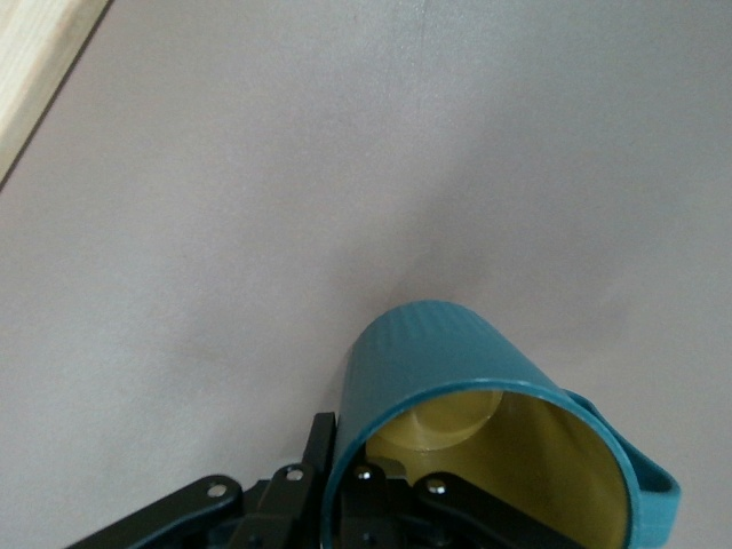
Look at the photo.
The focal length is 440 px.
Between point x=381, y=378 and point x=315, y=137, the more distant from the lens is point x=315, y=137.
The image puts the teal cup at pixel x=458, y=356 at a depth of 12.9 cm.
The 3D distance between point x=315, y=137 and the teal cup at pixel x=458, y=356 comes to 13.1 cm.
